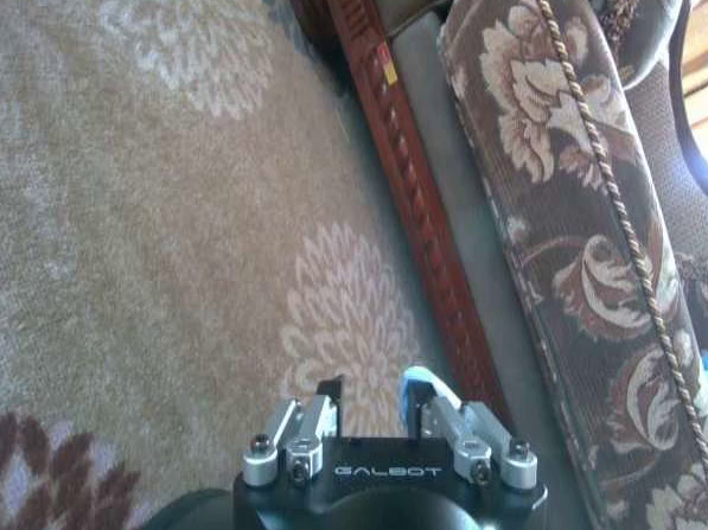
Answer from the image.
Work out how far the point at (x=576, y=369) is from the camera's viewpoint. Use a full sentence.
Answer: In this image, the depth of the point at (x=576, y=369) is roughly 24.0 inches.
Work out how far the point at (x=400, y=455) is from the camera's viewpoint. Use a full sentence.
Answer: In this image, the depth of the point at (x=400, y=455) is roughly 5.7 inches.
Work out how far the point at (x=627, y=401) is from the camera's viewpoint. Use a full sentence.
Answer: In this image, the depth of the point at (x=627, y=401) is roughly 23.4 inches.
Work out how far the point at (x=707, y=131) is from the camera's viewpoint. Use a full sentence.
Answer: In this image, the depth of the point at (x=707, y=131) is roughly 66.5 inches.
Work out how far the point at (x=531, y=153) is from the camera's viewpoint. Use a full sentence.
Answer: In this image, the depth of the point at (x=531, y=153) is roughly 22.4 inches.
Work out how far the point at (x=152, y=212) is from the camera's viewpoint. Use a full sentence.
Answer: In this image, the depth of the point at (x=152, y=212) is roughly 16.4 inches.
